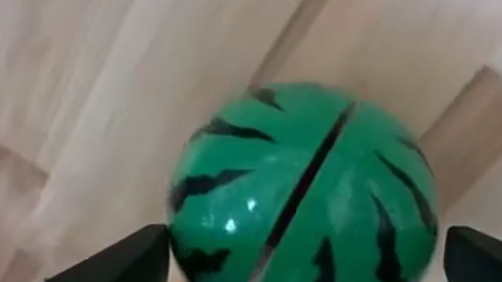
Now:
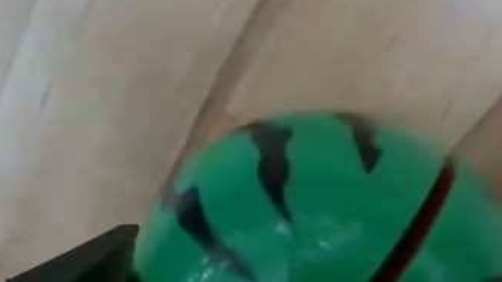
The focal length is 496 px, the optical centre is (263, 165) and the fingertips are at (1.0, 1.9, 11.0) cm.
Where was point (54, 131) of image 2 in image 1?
[117, 145]
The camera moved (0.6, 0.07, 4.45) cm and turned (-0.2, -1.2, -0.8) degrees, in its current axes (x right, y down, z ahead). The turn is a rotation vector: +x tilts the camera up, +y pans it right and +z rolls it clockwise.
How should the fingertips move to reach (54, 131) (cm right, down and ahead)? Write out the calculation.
Match in image 1: (117, 145)
Lens distortion: small
Without the rotation = (117, 145) rotated by (0.2, 1.2, 0.8) degrees = (129, 141)
Disparity in x = 129 - 54 = 75 px
Pixels from centre = 129 - 263 = -134 px
Depth = (focal length * move right - pixels from centre * move ahead) / disparity = (496 * 0.6 - (-134) * 4.45) / 75 = (297.6 - (-596.3)) / 75 = 893.9 / 75 = 11.9 cm
Right of the camera = (x - centre x) * depth / focal length = (54 - 263) * 11.9 / 496 = -5.0 cm
Down from the camera = (y - centre y) * depth / focal length = (131 - 165) * 11.9 / 496 = -0.8 cm
Offset = (right, down, depth) - fingertips = (-5.0, -0.8, 11.9) - (1.0, 1.9, 11.0) = (-6.0, -2.7, 0.9) cm
Between the fingers? no
